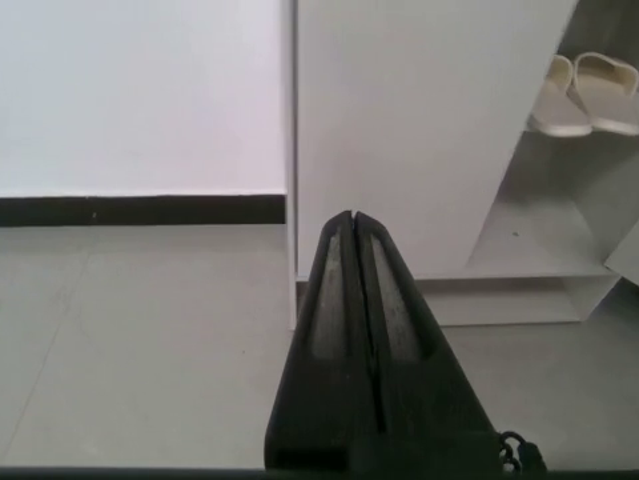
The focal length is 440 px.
Query: Tell me the distance from the viewpoint to the point at 40,244. Measure in cm. Round it.
Result: ~86 centimeters
Query: How far away from the viewer does the point at 232,407 sit? Measure in cm. Round it.
Result: ~68 centimeters
Query: Is the point at 506,136 nearer the camera than the point at 191,155, or is it the reverse?
Result: the point at 506,136
Query: From where this photo was taken, how far away is the point at 610,246? Measure in cm. Round it.
Result: ~70 centimeters
Query: Tell me how far into the scene the point at 249,312 sits, measured from the camera. Measure in cm. Round it.
Result: ~79 centimeters
Query: How far is the point at 89,188 to the point at 40,244? Measure in cm. Round it.
Result: ~15 centimeters
Query: How far off is the point at 89,188 from whoever took this picture? Measure in cm. Round it.
Result: ~86 centimeters
